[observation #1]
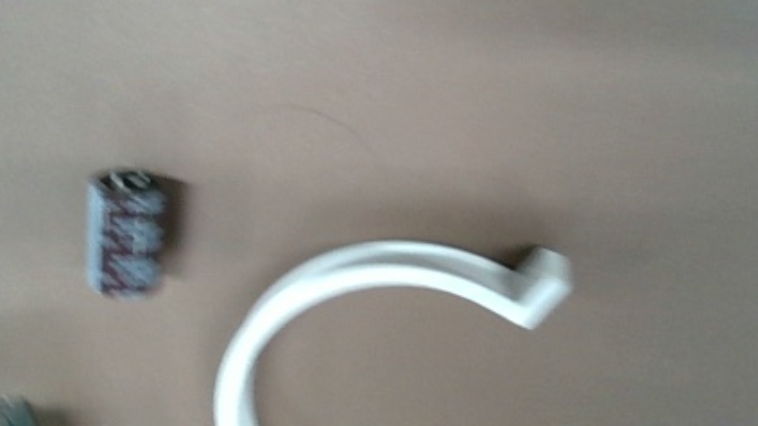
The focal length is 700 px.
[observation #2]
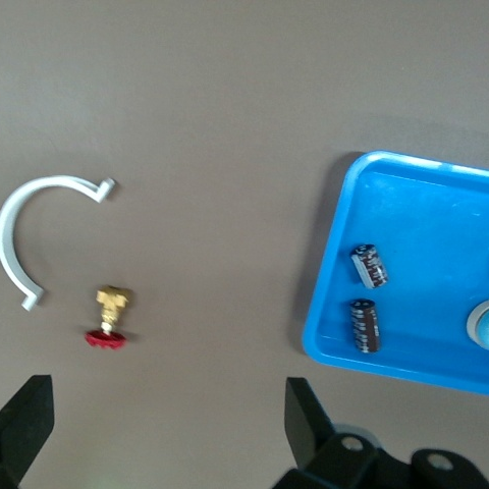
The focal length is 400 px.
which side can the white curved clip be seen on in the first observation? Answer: Right
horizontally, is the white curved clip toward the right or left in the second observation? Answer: Left
